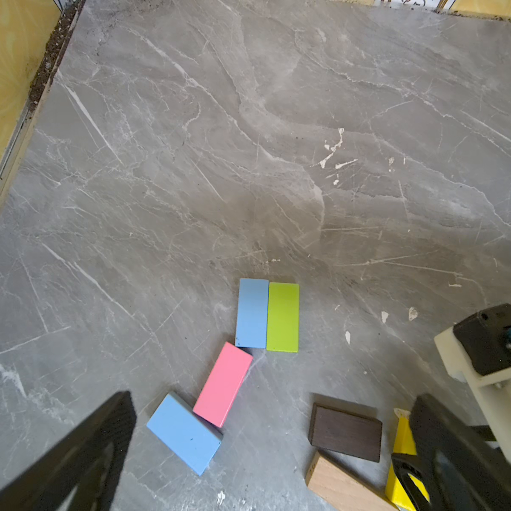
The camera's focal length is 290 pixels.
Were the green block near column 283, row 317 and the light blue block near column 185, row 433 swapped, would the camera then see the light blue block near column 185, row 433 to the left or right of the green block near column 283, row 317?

right

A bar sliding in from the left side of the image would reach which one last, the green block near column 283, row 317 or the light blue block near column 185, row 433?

the green block

